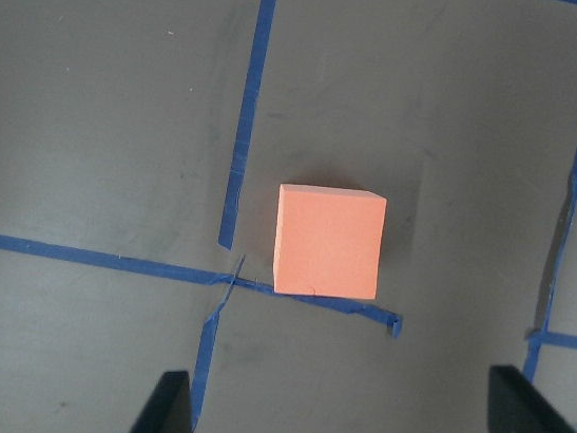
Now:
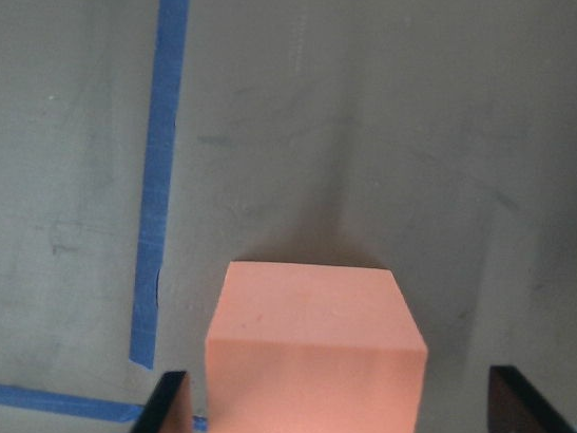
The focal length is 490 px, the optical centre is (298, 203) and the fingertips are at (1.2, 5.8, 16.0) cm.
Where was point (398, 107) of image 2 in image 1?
[372, 101]
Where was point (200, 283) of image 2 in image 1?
[262, 197]
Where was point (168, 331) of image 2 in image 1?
[242, 226]
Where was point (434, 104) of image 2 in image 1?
[391, 100]
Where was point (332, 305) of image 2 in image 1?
[340, 193]
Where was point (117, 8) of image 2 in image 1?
[231, 45]
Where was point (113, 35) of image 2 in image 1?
[227, 59]
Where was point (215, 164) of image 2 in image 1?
[275, 128]
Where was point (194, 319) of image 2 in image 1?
[258, 219]
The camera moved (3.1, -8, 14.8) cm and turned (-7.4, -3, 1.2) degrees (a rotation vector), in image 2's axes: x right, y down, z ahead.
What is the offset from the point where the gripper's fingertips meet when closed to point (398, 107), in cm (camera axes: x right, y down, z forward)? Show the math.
In image 1: (372, 101)
Lens distortion: small
Corrected for the turn = (372, 101) rotated by (7.4, 3, -1.2) degrees = (399, 30)
Shift in y = 30 - 107 = -77 px
Pixels from centre = 30 - 203 = -173 px
Depth = (focal length * move down - pixels from centre * move ahead) / shift = (490 * (-8) - (-173) * 14.8) / (-77) = (-3920 - (-2560.4)) / (-77) = -1359.6 / (-77) = 17.7 cm
Right of the camera = (x - centre x) * depth / focal length = (398 - 298) * 17.7 / 490 = 3.6 cm
Down from the camera = (y - centre y) * depth / focal length = (107 - 203) * 17.7 / 490 = -3.5 cm
From the fingertips = (right, down, depth) - fingertips = (3.6, -3.5, 17.7) - (1.2, 5.8, 16.0) = (2.4, -9.3, 1.7) cm
Between the fingers? no
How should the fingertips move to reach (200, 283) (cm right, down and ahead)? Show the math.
In image 1: (262, 197)
Lens distortion: small
Corrected for the turn = (262, 197) rotated by (7.4, 3, -1.2) degrees = (287, 134)
Shift in y = 134 - 283 = -149 px
Pixels from centre = 134 - 203 = -69 px
Depth = (focal length * move down - pixels from centre * move ahead) / shift = (490 * (-8) - (-69) * 14.8) / (-149) = (-3920 - (-1021.2)) / (-149) = -2898.8 / (-149) = 19.5 cm
Right of the camera = (x - centre x) * depth / focal length = (200 - 298) * 19.5 / 490 = -3.9 cm
Down from the camera = (y - centre y) * depth / focal length = (283 - 203) * 19.5 / 490 = 3.2 cm
From the fingertips = (right, down, depth) - fingertips = (-3.9, 3.2, 19.5) - (1.2, 5.8, 16.0) = (-5.1, -2.6, 3.5) cm
Between the fingers? no
